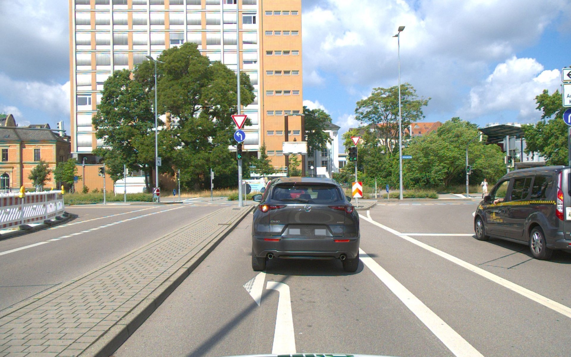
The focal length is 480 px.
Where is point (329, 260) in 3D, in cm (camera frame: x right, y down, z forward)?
(61, 125, 745)

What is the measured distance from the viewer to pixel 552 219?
921 centimetres

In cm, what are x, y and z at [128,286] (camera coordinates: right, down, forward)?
(-210, 137, 622)

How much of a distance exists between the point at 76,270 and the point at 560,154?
189 feet

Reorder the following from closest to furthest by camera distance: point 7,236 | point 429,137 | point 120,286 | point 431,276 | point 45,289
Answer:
1. point 120,286
2. point 45,289
3. point 431,276
4. point 7,236
5. point 429,137

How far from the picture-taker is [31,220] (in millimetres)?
16251

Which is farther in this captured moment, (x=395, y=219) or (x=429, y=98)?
(x=429, y=98)

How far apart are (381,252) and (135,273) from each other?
5.19 metres

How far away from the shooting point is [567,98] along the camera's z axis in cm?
1712

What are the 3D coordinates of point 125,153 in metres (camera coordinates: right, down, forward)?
(-21.48, -2.79, 62.57)

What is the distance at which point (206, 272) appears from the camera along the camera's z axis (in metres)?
7.90

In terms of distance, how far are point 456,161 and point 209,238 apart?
150ft

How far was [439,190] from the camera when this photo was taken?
58.8 metres

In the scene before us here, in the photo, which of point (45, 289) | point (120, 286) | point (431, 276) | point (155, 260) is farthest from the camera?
point (155, 260)

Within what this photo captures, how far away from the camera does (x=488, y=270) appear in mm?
8202

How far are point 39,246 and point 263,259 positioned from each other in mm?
7238

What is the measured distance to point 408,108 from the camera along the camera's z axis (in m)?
75.9

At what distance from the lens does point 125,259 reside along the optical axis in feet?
27.4

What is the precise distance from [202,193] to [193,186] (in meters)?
6.14

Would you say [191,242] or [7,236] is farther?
[7,236]

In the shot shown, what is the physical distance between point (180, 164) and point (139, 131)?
6.93 m

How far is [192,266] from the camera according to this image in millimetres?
7821

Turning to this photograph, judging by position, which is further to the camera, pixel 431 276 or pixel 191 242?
pixel 191 242
